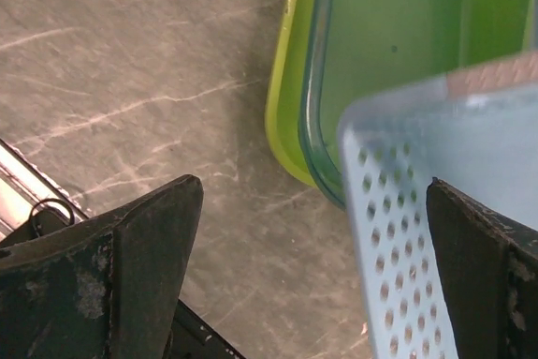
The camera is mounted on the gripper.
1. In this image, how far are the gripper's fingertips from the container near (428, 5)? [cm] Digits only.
39.3
